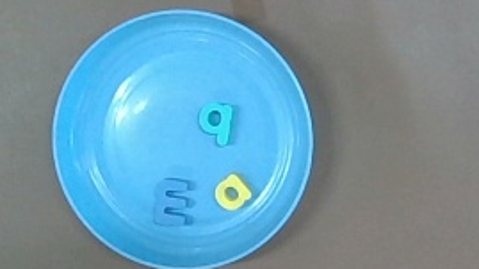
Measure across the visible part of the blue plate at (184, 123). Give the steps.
Actual span ≈ 19.6 cm
Opposite edges: (54, 140), (312, 140)
Span in the image = 312 - 54 = 258 px
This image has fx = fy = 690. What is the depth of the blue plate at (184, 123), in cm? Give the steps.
Depth = focal length * actual span / span in the image = 690 * 19.6 / 258 = 52.4 cm
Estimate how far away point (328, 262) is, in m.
0.549
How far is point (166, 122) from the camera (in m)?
0.540
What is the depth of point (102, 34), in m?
0.545
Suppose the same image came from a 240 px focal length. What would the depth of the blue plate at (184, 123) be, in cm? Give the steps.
Depth = focal length * actual span / span in the image = 240 * 19.6 / 258 = 18.2 cm
